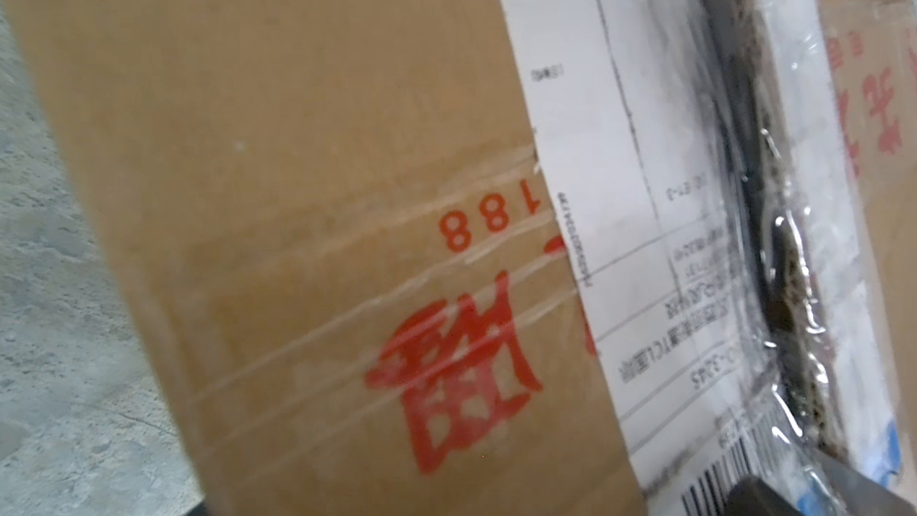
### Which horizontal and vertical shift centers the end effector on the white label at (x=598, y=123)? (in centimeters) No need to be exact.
right 2; up 6

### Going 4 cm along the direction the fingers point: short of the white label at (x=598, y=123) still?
no

